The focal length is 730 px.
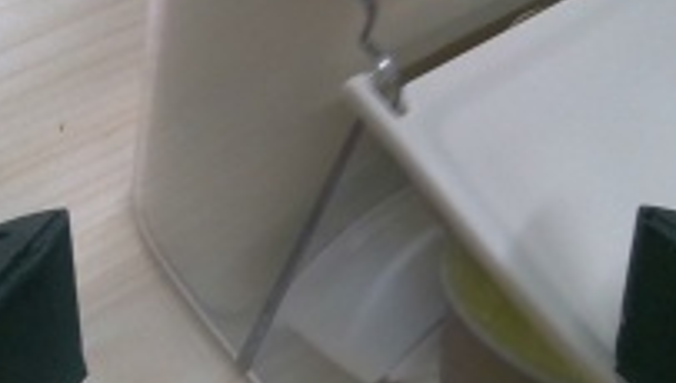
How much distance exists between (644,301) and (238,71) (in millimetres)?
85

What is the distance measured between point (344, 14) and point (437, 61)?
34mm

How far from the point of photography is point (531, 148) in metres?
0.129

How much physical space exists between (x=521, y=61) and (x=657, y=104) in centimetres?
3.3

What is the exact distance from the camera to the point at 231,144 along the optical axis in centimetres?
15.5

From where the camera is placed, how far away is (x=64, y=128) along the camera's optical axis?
0.237 m

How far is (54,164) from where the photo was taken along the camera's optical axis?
0.228m

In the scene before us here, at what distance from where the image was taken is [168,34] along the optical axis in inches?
6.25

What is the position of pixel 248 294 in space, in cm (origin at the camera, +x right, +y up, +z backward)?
(-2.3, -2.6, -17.9)

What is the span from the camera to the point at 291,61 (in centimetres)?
12.6

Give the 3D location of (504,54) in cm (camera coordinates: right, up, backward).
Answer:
(3.0, 2.5, -13.5)

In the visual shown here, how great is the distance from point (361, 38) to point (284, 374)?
0.127 meters

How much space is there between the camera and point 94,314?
0.204 metres

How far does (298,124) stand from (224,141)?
0.097 ft

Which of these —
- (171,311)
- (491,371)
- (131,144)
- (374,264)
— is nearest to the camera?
(491,371)

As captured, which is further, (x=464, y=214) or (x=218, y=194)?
(x=218, y=194)

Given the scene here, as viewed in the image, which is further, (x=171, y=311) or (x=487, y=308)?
(x=171, y=311)

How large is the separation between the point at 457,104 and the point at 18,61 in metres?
0.182

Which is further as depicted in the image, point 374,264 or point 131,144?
point 131,144

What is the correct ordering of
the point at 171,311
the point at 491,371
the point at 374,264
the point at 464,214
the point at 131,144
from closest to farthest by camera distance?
1. the point at 464,214
2. the point at 491,371
3. the point at 374,264
4. the point at 171,311
5. the point at 131,144

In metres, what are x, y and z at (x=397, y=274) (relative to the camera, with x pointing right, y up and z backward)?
(0.013, -0.018, -0.161)

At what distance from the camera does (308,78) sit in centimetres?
12.5

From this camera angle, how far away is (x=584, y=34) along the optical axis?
0.485ft
